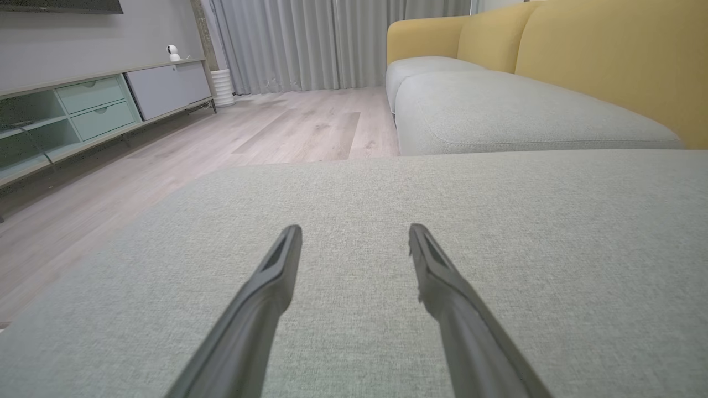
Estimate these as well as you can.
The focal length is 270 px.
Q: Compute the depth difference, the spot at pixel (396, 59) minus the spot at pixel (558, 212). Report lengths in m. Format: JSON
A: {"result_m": 2.28}
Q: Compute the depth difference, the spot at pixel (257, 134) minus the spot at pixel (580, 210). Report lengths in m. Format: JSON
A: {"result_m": 1.66}
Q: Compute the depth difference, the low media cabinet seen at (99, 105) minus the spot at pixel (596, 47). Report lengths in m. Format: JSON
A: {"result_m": 0.68}
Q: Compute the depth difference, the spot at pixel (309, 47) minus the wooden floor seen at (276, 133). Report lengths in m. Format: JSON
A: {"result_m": 1.31}
